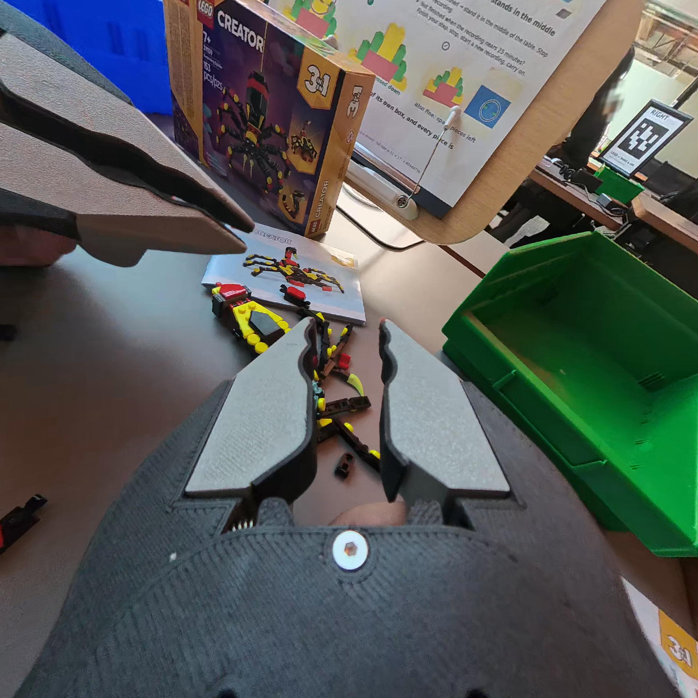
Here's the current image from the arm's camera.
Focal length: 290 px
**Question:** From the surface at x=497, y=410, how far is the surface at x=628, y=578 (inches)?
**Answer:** 9.3 inches

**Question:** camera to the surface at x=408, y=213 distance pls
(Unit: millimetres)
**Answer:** 289 millimetres

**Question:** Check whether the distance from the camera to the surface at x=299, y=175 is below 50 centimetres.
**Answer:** yes

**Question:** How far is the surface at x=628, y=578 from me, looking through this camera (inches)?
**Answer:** 7.9 inches

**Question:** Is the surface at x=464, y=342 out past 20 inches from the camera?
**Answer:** no

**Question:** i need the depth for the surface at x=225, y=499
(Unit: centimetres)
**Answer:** 6.2 centimetres

